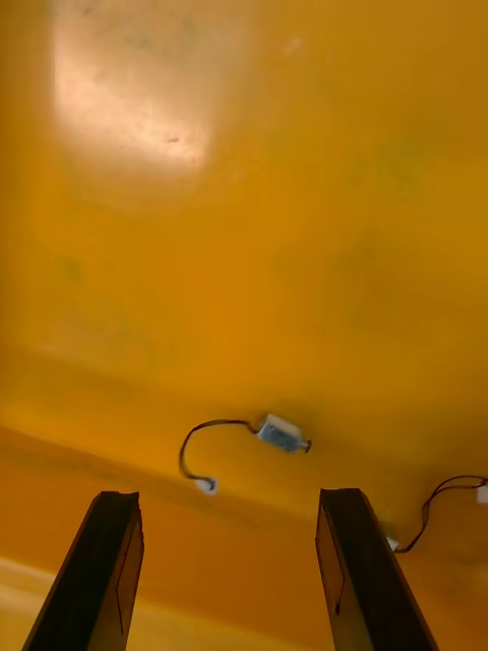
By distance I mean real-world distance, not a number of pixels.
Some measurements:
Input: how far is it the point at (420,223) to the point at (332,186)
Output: 40 mm
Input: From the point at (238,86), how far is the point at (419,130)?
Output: 75 mm
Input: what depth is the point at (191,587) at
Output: 171 mm
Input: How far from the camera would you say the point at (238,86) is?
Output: 160 mm
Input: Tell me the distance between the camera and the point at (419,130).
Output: 158 mm
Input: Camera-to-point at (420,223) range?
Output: 169 mm
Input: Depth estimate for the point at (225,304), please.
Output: 188 mm
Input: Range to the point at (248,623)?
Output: 163 mm
